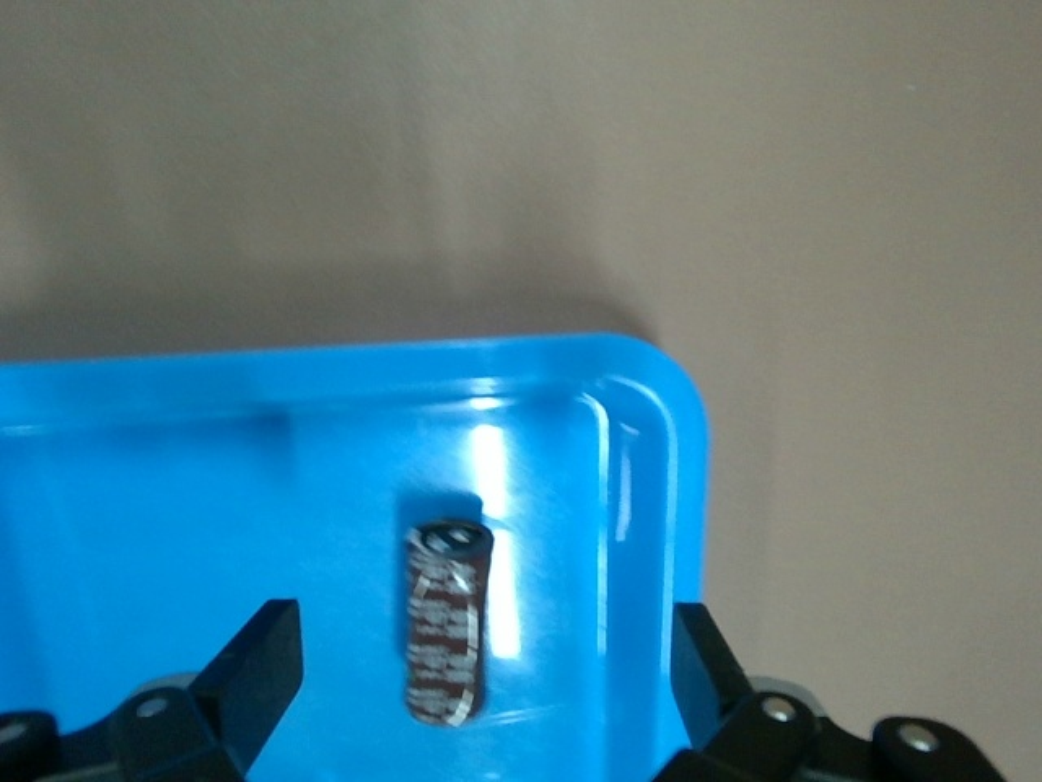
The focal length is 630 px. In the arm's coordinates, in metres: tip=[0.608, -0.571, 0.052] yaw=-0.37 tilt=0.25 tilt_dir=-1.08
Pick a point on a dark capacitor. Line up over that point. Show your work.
Dark capacitor: pixel (445, 619)
Spot straight below the gripper: (474, 579)
Offset right in the picture ≈ -0.010 m
Offset up in the picture ≈ -0.013 m
Picture right, in the arm's axes = (cos(yaw), sin(yaw)) = (cos(-0.37), sin(-0.37)) = (0.932, -0.362)
Picture up, in the arm's axes = (-sin(yaw), cos(yaw)) = (0.362, 0.932)
Move = offset right * picture right + offset up * picture up = -0.010 * (0.932, -0.362) + (-0.013) * (0.362, 0.932) = (-0.014, -0.008) m
New position = tip + move = (0.608, -0.571) + (-0.014, -0.008) = (0.594, -0.579) m
Distance to move = sqrt((-0.014)^2 + (-0.008)^2) = 0.016 m
Lined up to begin with (within 0.02 m)? 0.016 < 0.02, so yes
